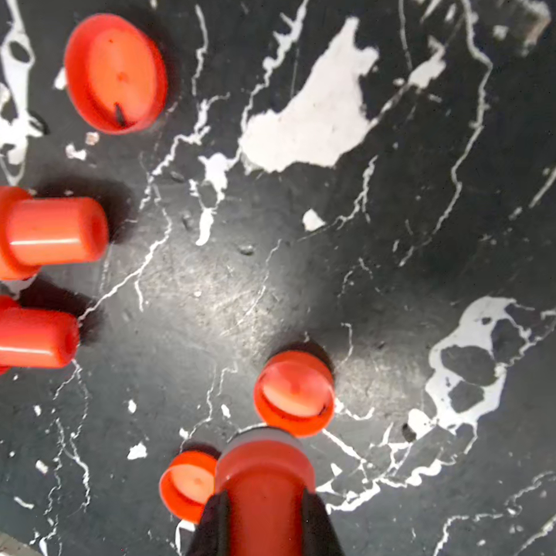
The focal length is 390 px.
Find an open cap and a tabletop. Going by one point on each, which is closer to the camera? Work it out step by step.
Open cap: at (294, 393), depth ≈ 12.9 cm
Tabletop: at (518, 238), depth ≈ 10.5 cm
Depths: 10.5 < 12.9
Closer: tabletop
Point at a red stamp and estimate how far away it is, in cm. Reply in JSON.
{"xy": [262, 543], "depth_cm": 7.8}
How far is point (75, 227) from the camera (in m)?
0.111
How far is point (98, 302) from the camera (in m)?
0.137
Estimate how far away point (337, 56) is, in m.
0.100
